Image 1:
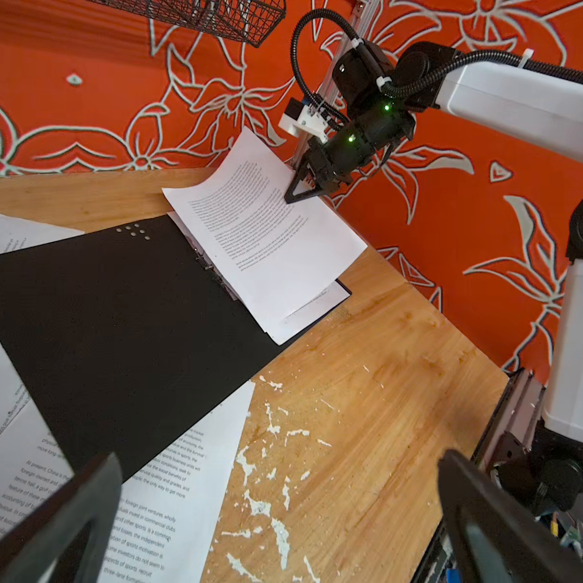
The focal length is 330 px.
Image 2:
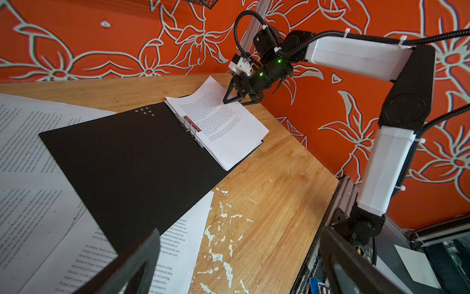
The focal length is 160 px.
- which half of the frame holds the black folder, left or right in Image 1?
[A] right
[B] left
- B
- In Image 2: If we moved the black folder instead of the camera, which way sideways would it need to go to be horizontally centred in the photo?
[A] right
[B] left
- A
